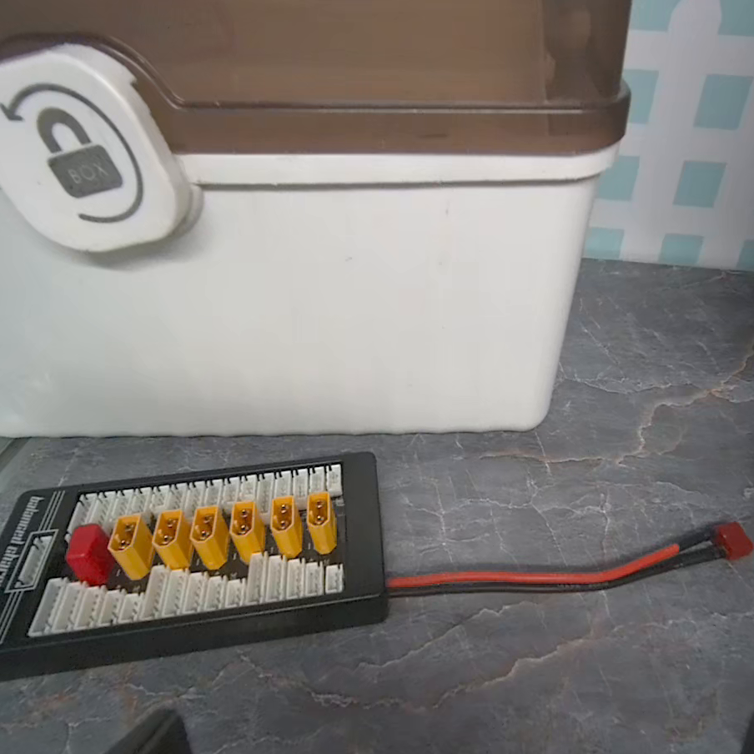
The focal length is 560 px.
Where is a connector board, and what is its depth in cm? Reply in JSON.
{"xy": [215, 593], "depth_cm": 19.5}
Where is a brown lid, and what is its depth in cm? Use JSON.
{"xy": [315, 47], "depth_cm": 15.5}
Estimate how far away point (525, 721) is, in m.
0.185
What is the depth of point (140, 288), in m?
0.200
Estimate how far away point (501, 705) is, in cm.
18.8
